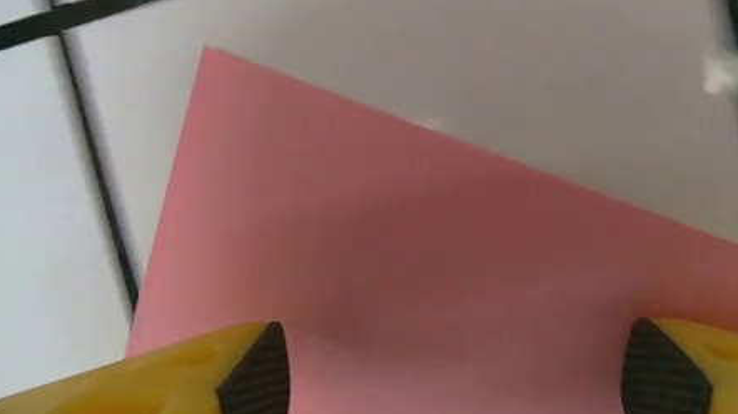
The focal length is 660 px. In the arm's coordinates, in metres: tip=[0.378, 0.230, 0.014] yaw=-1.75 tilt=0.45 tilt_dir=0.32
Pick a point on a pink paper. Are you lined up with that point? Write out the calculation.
Pink paper: pixel (454, 291)
Spot straight below the gripper: (465, 342)
Gap right in the picture: about -0.001 m
Gap up in the picture: about 0.007 m
Picture right, in the arm's axes = (cos(yaw), sin(yaw)) = (cos(-1.75), sin(-1.75)) = (-0.178, -0.984)
Picture up, in the arm's axes = (-sin(yaw), cos(yaw)) = (0.984, -0.178)
Move = gap right * picture right + gap up * picture up = -0.001 * (-0.178, -0.984) + 0.007 * (0.984, -0.178) = (0.007, 0.000) m
Goal = tip + move = (0.378, 0.230) + (0.007, 0.000) = (0.385, 0.230) m
Length of the move = sqrt(0.007^2 + 0.000^2) = 0.007 m
Lined up (within 0.02 m)? 0.007 < 0.02, so yes
